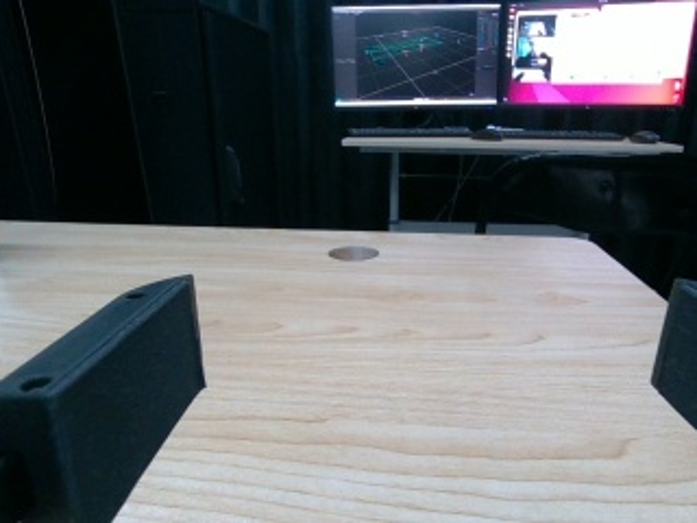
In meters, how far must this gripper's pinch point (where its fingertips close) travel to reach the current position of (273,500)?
0.112

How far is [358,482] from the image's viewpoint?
0.182 meters

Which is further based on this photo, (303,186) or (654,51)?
(303,186)

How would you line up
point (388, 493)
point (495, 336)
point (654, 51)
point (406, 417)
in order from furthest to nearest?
point (654, 51)
point (495, 336)
point (406, 417)
point (388, 493)

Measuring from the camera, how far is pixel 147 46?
57.26 inches

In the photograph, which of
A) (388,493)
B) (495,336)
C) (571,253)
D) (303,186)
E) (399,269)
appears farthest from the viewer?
(303,186)

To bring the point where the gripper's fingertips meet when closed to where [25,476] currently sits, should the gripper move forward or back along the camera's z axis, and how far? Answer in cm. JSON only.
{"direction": "back", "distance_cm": 5.4}

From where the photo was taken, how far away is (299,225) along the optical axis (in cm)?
226.1

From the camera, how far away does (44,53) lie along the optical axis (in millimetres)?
1315

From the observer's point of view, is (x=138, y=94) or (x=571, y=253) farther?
(x=138, y=94)

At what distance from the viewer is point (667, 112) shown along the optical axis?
1.670 m

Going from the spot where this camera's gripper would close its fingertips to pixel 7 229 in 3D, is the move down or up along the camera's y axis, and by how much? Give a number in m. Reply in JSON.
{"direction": "up", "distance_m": 0.044}

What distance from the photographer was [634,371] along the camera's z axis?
248mm

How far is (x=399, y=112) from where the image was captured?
6.316 feet

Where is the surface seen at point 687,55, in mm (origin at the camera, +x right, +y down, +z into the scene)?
(1099, -669, 1450)

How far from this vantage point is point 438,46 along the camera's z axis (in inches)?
65.61

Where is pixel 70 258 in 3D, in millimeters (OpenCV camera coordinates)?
(-258, -3, 457)

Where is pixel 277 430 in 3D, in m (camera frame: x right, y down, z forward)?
(-0.031, 0.075, 0.213)

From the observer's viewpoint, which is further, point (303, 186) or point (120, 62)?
point (303, 186)

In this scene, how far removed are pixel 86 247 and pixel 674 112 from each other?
6.447ft

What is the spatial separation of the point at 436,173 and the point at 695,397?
197.9 cm

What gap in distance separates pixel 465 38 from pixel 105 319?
1823mm

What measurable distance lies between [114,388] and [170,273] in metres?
0.366

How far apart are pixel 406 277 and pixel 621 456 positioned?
225 millimetres

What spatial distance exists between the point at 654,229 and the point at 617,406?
74.9 centimetres

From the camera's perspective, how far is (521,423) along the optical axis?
21.0cm

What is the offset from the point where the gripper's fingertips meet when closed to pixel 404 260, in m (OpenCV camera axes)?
(0.035, -0.009, 0.327)
